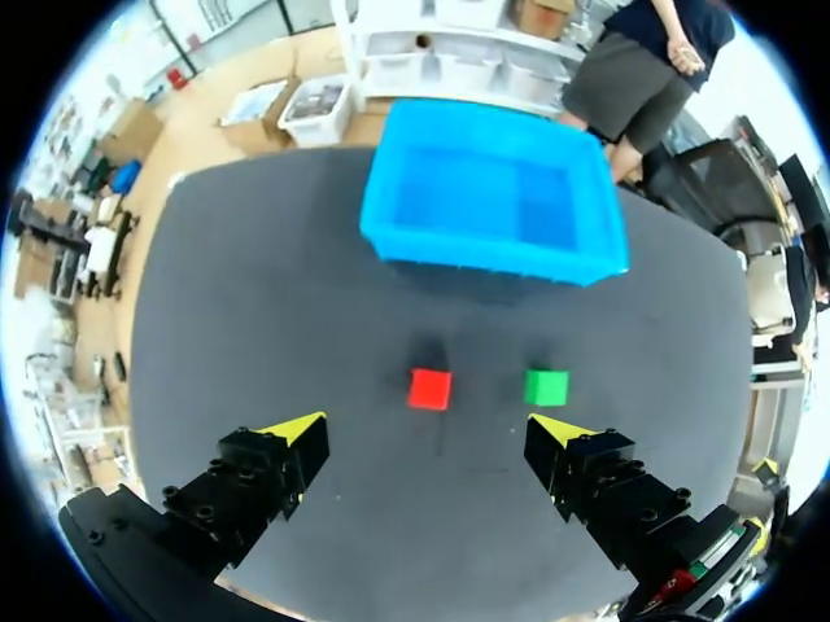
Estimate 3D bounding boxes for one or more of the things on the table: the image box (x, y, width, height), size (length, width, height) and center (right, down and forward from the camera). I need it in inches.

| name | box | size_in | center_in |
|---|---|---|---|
| green cube | [525, 369, 44, 38] | [1.4, 1.3, 1.1] | [4.7, 2.8, 8.8] |
| blue plastic bin | [361, 100, 268, 185] | [9.0, 6.9, 2.8] | [3.2, -4.9, 9.3] |

